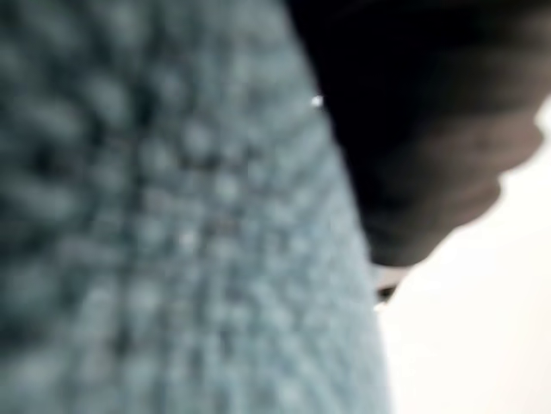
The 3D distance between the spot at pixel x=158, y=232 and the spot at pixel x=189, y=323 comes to 0.6 in.
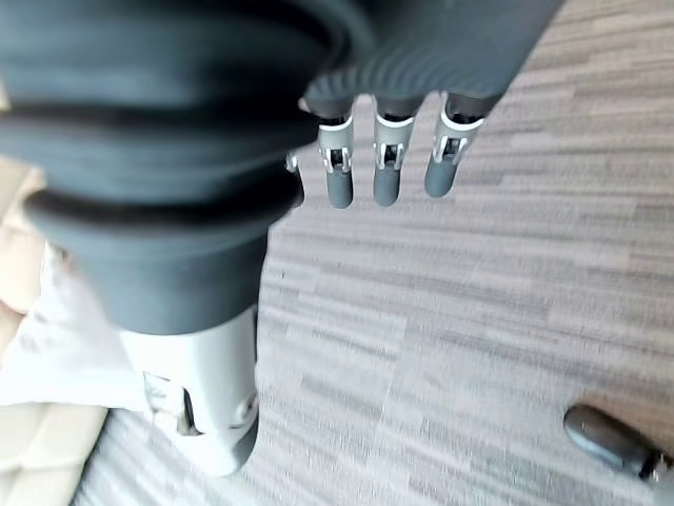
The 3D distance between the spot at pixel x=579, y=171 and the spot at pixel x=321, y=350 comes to 24.2 in.
